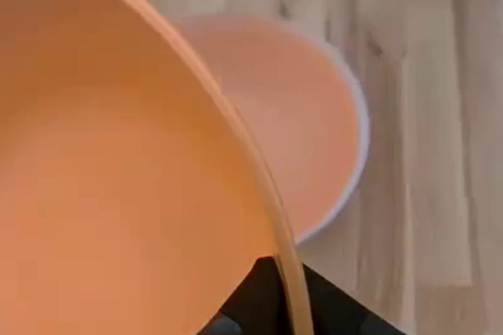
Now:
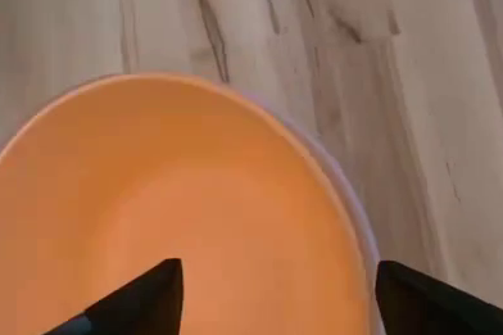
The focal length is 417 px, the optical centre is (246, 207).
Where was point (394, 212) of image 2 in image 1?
[380, 161]
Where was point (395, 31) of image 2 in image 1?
[404, 55]
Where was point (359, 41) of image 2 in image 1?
[379, 55]
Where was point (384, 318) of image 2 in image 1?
on the gripper
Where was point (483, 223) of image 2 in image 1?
[434, 179]
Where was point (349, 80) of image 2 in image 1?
[368, 78]
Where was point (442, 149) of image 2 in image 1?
[417, 130]
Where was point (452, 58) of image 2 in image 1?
[435, 79]
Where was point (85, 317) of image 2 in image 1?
on the gripper
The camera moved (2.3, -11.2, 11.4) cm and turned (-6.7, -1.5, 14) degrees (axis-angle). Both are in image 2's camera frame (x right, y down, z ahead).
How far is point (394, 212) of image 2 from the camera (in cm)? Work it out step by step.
Match in image 1: (380, 161)
Lens distortion: small
With the camera's turn undone = (380, 161) rotated by (6.7, 1.5, -14) degrees = (374, 77)
Parallax in y = 77 - 212 = -135 px
Pixels from centre = 77 - 207 = -130 px
Depth = (focal length * move down - pixels from centre * move ahead) / parallax = (417 * (-11.2) - (-130) * 11.4) / (-135) = (-4670.4 - (-1482)) / (-135) = -3188.4 / (-135) = 23.6 cm
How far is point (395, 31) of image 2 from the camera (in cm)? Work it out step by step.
Match in image 1: (404, 55)
Lens distortion: small
With the camera's turn undone = (404, 55) rotated by (6.7, 1.5, -14) degrees = (375, -43)
Parallax in y = -43 - 31 = -74 px
Pixels from centre = -43 - 207 = -250 px
Depth = (focal length * move down - pixels from centre * move ahead) / parallax = (417 * (-11.2) - (-250) * 11.4) / (-74) = (-4670.4 - (-2850)) / (-74) = -1820.4 / (-74) = 24.6 cm
